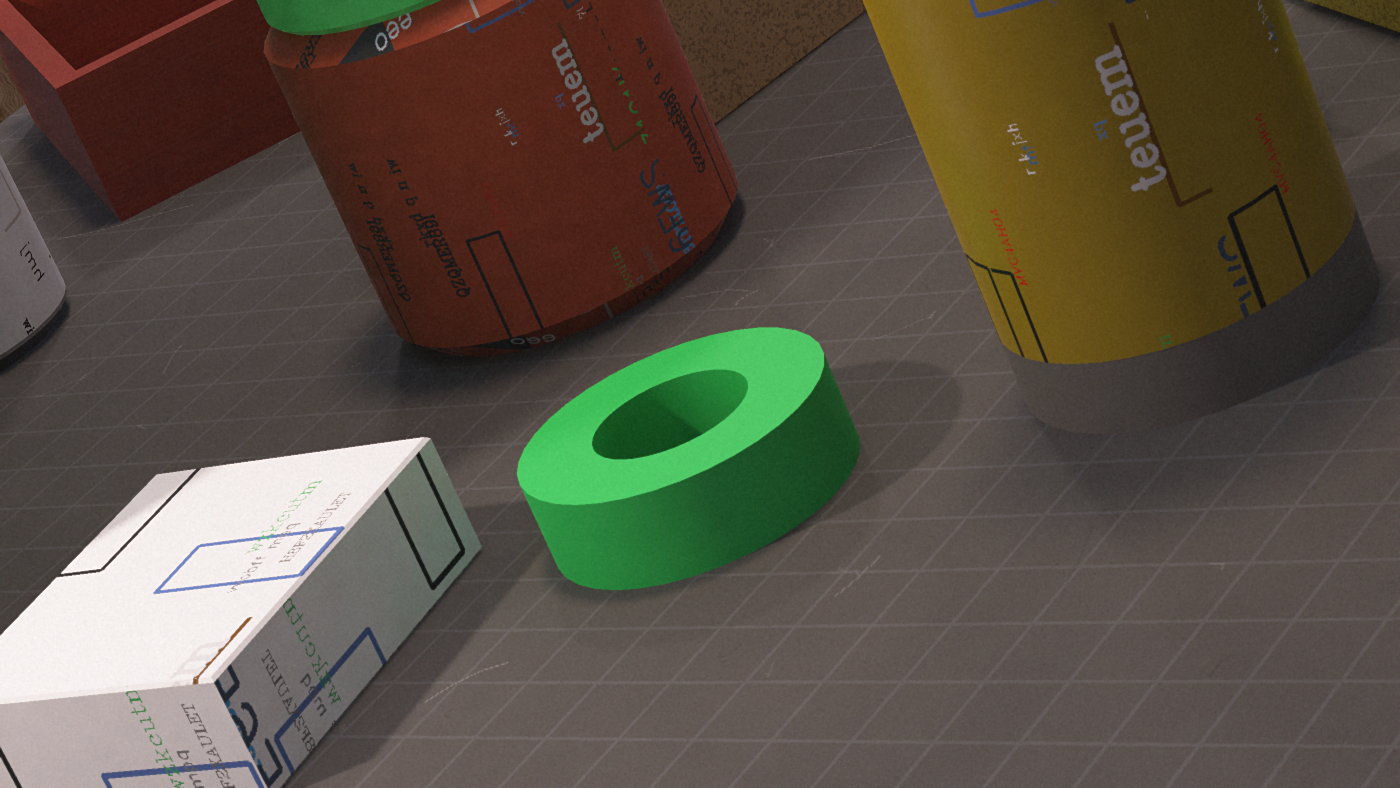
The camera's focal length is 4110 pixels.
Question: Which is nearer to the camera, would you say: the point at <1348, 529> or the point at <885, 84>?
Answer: the point at <1348, 529>

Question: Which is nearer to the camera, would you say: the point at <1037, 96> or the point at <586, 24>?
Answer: the point at <1037, 96>

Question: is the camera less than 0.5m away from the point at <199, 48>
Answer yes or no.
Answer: no

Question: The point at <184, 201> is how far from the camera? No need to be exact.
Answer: approx. 1.08m

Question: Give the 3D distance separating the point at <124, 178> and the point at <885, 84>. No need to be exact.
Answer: approx. 0.23m

